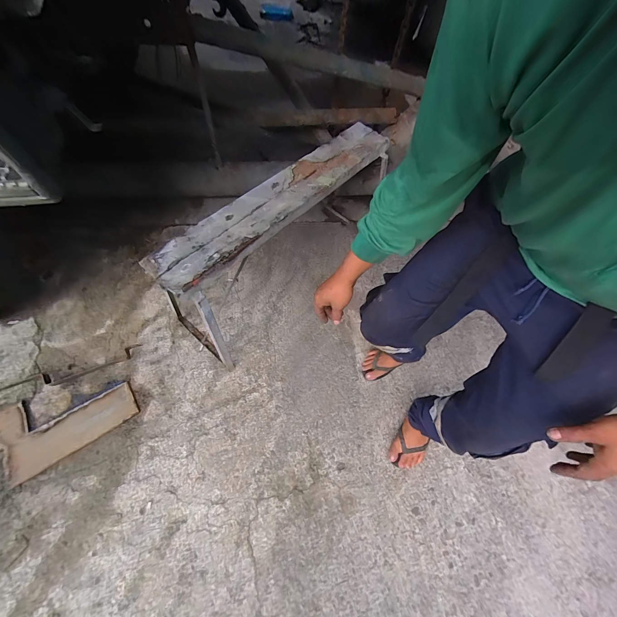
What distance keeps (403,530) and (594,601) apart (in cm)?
57.1

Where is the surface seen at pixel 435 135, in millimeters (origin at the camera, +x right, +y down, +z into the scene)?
(127, -172, 289)

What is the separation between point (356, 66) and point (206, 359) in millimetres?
1299

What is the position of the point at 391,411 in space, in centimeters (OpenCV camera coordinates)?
(30.8, 38.2, 107.5)

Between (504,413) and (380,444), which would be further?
(380,444)

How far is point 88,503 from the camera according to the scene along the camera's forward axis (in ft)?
3.007

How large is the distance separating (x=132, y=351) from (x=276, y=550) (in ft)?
2.890

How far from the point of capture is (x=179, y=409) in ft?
3.457

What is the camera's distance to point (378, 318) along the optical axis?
66.4cm

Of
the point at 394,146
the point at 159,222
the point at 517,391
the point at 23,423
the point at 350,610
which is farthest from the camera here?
the point at 159,222

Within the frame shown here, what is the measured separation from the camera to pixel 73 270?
141.6 cm

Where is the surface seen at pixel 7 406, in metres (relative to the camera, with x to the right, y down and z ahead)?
(-1.104, 0.361, 1.066)

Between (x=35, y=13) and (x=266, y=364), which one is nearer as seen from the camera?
(x=35, y=13)

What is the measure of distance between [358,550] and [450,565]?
277 millimetres

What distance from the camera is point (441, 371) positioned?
1.166m

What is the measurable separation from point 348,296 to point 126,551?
3.279 feet

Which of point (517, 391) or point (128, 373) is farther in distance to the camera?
point (128, 373)

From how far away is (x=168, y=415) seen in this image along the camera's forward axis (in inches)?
41.11

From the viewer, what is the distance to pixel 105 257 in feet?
4.859

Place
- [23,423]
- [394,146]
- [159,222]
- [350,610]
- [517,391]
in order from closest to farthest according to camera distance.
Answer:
[517,391]
[350,610]
[23,423]
[394,146]
[159,222]

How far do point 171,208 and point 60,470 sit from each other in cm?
130.4

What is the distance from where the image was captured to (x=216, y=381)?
3.630 ft

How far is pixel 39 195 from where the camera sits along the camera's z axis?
626mm
